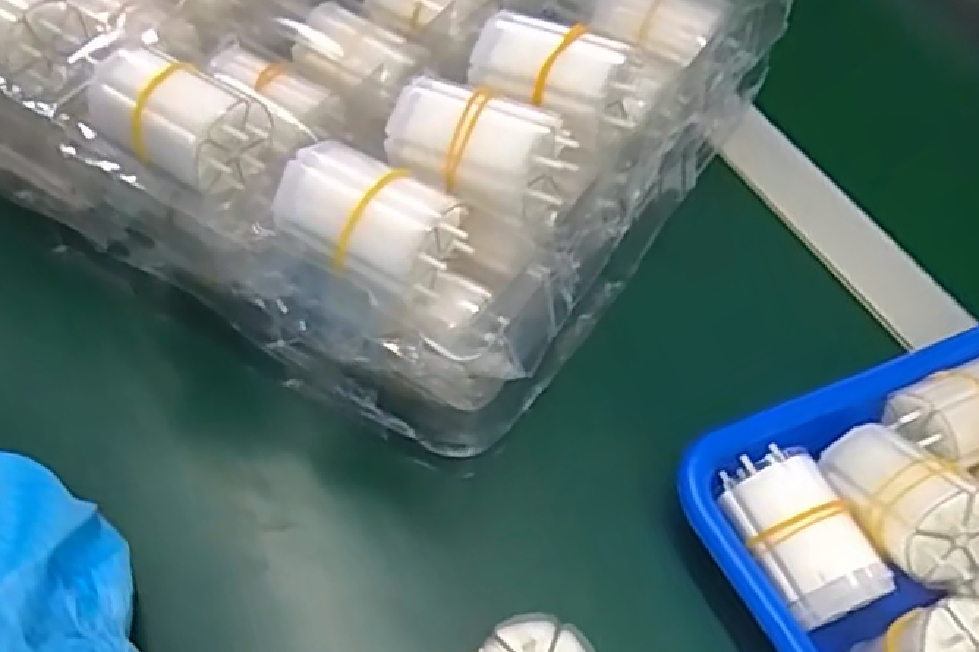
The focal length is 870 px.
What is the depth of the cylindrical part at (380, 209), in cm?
29.4
